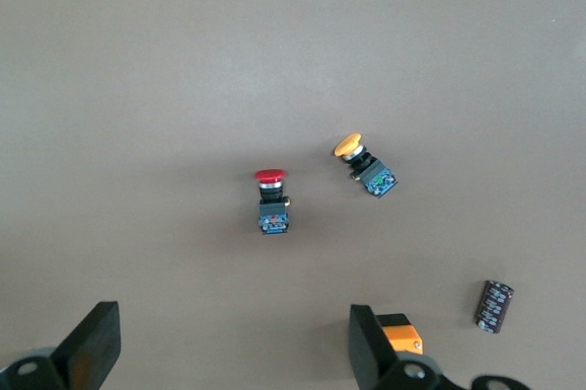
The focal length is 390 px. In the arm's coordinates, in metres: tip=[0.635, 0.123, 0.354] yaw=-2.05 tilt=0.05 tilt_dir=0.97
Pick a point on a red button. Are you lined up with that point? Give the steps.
Red button: pixel (269, 175)
Where the gripper would land: (266, 190)
Offset right in the picture: about 0.003 m
Offset up in the picture: about 0.018 m
Picture right, in the arm's axes = (cos(yaw), sin(yaw)) = (cos(-2.05), sin(-2.05)) = (-0.461, -0.887)
Picture up, in the arm's axes = (-sin(yaw), cos(yaw)) = (0.887, -0.461)
Move = offset right * picture right + offset up * picture up = 0.003 * (-0.461, -0.887) + 0.018 * (0.887, -0.461) = (0.015, -0.011) m
Goal = tip + move = (0.635, 0.123) + (0.015, -0.011) = (0.650, 0.112) m
Length of the move = sqrt(0.015^2 + (-0.011)^2) = 0.019 m
Lined up (within 0.02 m)? 0.019 < 0.02, so yes
